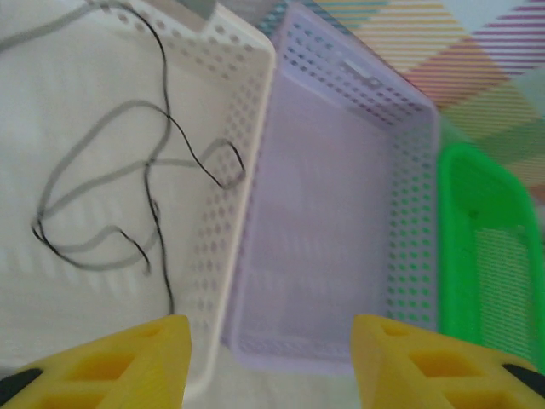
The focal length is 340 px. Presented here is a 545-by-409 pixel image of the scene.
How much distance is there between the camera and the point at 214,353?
8.75 inches

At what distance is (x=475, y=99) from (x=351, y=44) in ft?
0.618

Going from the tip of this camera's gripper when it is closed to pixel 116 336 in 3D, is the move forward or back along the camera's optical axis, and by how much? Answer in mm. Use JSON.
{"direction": "back", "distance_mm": 17}

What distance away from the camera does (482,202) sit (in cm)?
55.5

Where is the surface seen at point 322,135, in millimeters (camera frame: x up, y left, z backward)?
(90, -70, -431)

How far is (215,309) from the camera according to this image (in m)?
0.232

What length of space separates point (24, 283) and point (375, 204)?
0.398 metres

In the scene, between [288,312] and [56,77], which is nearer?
[56,77]

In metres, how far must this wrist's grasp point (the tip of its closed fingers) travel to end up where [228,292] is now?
0.154

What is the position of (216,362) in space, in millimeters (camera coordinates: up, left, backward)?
(-144, 47, -306)

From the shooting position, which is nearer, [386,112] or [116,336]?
[116,336]

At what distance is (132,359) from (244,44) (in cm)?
29.5

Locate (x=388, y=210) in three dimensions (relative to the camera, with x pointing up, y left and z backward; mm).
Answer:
(-6, -167, -461)

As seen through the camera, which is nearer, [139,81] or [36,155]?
[36,155]

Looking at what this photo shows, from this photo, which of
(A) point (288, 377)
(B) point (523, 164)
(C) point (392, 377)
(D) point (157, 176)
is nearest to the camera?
(C) point (392, 377)

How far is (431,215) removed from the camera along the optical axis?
15.80 inches

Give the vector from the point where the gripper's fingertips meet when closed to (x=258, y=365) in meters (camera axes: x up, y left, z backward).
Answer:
(-0.081, 0.007, -0.148)

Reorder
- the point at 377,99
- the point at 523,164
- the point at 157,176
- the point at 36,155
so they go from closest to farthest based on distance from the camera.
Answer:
the point at 36,155, the point at 157,176, the point at 377,99, the point at 523,164

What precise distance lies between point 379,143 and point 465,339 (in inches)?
13.03

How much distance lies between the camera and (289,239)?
0.374 meters

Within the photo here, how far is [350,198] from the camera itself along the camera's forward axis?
1.437 feet

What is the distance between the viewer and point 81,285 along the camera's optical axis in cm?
25.7

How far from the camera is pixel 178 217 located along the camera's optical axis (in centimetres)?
30.7

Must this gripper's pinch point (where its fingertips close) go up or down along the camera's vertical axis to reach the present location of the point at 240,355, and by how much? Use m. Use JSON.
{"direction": "down", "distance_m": 0.070}

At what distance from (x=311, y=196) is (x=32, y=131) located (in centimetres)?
28.0

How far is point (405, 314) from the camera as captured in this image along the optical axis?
1.292 ft

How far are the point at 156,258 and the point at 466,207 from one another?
0.523 meters
